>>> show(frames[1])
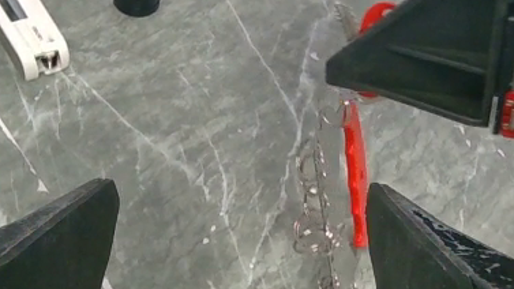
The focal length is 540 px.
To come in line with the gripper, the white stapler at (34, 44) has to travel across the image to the right.
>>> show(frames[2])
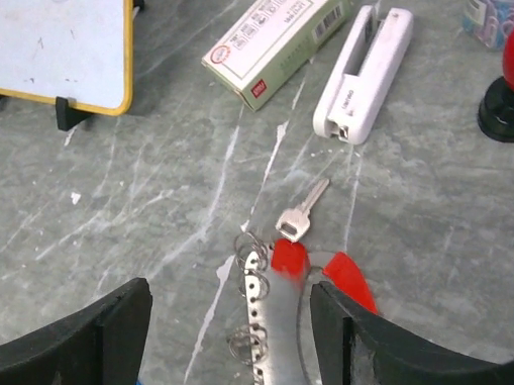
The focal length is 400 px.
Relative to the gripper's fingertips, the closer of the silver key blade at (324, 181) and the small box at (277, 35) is the silver key blade.
